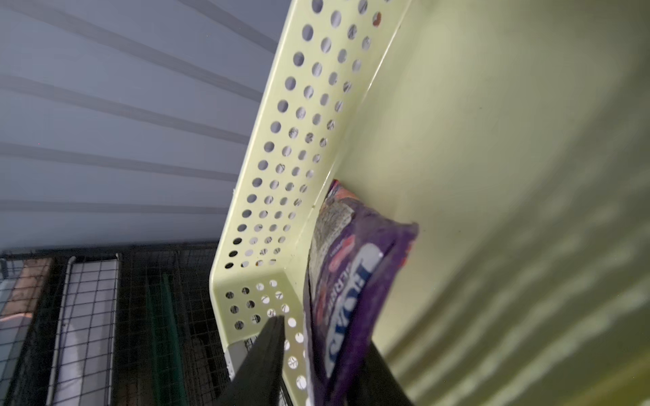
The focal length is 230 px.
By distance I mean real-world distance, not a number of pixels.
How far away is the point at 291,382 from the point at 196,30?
30.0 centimetres

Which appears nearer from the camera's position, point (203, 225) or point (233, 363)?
point (233, 363)

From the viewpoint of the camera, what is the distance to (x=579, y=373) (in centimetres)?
9.9

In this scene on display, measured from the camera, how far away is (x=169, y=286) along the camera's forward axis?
308 mm

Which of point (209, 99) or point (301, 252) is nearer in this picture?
point (301, 252)

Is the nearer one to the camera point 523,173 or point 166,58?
point 523,173

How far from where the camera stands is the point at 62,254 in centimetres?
25.2

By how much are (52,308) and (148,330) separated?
8.4cm

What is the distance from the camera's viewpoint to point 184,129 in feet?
0.859

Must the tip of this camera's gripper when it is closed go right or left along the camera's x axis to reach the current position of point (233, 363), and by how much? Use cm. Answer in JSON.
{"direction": "left", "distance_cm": 6.1}

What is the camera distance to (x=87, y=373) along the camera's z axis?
18.6 cm

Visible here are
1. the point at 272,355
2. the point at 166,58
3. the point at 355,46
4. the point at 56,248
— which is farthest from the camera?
the point at 56,248

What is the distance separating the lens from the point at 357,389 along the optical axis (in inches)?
2.55

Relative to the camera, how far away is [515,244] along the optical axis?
11.7cm

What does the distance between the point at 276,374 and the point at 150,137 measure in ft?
0.885

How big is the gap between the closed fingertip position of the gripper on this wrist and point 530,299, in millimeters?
106

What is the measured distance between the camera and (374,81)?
0.183m

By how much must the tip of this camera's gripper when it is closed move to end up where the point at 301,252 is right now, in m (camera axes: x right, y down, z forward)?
(-0.015, 0.000, 0.138)

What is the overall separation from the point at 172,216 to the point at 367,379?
0.323 meters

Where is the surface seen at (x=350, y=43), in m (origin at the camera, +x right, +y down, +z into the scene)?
(0.025, -0.102, 0.159)

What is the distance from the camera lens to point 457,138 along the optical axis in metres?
0.139

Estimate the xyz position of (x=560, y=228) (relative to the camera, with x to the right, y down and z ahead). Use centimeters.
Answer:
(11.4, 1.3, 10.5)

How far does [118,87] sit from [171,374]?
26.9cm

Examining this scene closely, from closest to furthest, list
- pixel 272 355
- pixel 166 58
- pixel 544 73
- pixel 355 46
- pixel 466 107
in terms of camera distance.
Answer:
1. pixel 272 355
2. pixel 544 73
3. pixel 466 107
4. pixel 355 46
5. pixel 166 58

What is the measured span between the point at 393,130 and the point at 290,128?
0.077 metres

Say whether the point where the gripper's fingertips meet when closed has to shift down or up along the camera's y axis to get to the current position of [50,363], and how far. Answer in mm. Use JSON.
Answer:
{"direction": "down", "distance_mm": 74}

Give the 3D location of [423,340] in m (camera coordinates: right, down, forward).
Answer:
(0.070, 0.085, 0.147)
